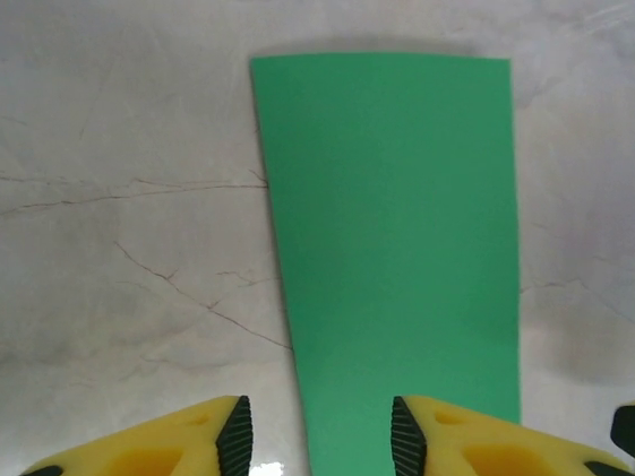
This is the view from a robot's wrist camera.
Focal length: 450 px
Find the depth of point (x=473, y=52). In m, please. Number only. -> 0.175
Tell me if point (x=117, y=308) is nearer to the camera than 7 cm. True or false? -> false
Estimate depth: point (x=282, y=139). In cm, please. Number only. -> 13.5
